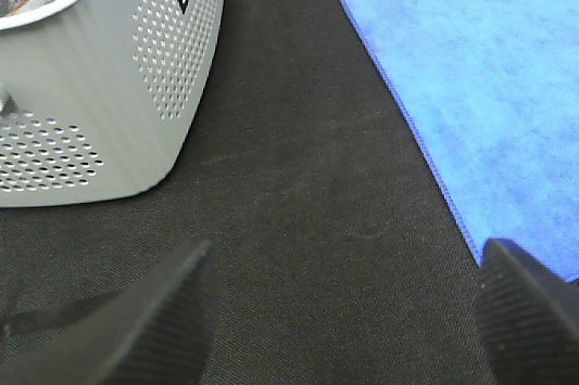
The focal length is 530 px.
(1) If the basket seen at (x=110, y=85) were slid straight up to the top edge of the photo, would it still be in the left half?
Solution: Yes
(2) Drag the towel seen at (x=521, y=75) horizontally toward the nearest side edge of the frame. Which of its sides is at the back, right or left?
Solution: Left
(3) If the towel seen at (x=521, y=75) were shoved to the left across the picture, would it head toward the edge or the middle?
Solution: The middle
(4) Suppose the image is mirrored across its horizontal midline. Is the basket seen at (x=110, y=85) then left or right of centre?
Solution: Left
